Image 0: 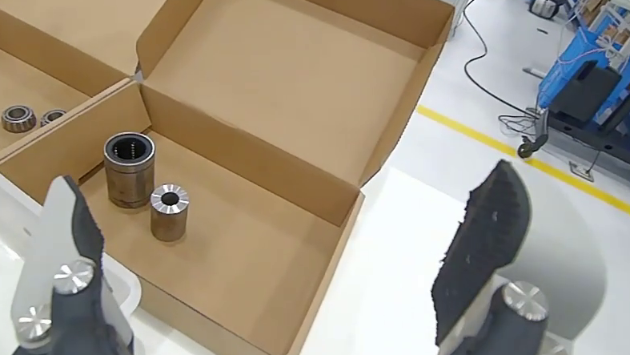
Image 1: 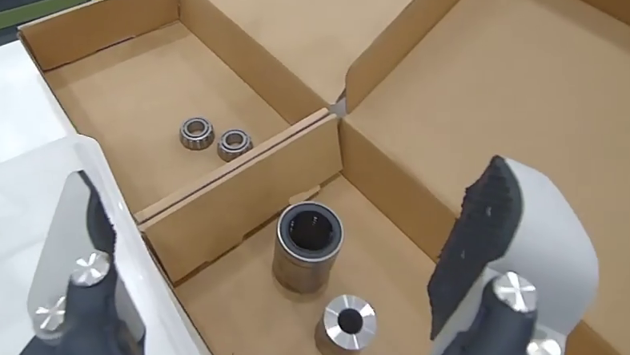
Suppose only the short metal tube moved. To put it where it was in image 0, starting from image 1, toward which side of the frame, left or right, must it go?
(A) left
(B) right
(A)
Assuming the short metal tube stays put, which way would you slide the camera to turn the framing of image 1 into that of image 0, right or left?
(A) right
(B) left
(A)
